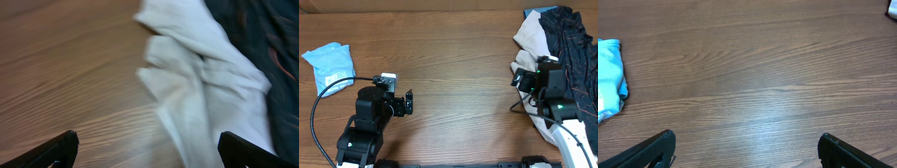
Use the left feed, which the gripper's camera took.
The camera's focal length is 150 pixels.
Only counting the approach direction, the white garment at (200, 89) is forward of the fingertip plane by 164 mm.
